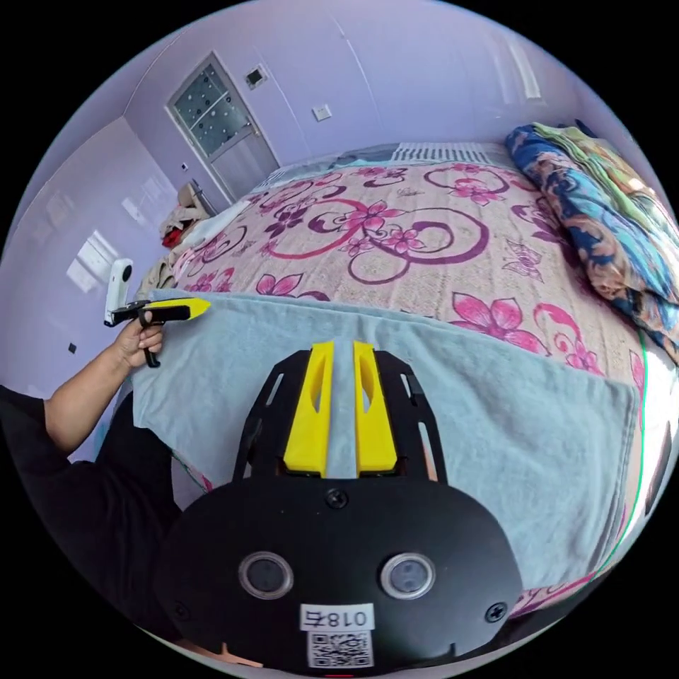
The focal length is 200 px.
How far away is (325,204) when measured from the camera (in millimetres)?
481

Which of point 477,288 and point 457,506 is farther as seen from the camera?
point 477,288

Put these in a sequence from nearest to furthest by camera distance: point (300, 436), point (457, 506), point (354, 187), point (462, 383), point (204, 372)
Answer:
point (457, 506) < point (300, 436) < point (462, 383) < point (204, 372) < point (354, 187)

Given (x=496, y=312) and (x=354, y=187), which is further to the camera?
(x=354, y=187)

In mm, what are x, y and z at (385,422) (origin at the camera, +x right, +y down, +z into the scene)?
(17, 29, 72)

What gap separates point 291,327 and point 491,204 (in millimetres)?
507

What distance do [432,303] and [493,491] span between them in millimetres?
218

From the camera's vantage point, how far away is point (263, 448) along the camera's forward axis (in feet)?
0.206

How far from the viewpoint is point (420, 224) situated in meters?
0.323

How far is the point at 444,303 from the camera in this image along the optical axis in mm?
231

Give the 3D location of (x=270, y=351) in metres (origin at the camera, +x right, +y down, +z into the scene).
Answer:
(-0.101, 0.009, 0.270)

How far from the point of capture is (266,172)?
127.4 cm

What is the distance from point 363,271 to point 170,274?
0.746 metres

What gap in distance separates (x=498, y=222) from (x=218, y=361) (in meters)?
0.582

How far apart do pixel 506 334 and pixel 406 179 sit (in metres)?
0.557

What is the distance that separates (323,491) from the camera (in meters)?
0.046

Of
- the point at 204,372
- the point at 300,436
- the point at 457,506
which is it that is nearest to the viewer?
the point at 457,506

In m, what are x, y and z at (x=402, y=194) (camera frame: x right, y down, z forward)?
(0.153, -0.383, 0.406)

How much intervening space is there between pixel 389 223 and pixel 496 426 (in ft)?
1.256

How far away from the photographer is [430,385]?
0.589 feet

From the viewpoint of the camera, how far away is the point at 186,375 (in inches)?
11.88

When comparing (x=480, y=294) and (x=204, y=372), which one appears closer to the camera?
(x=480, y=294)

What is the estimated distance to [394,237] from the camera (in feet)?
1.056
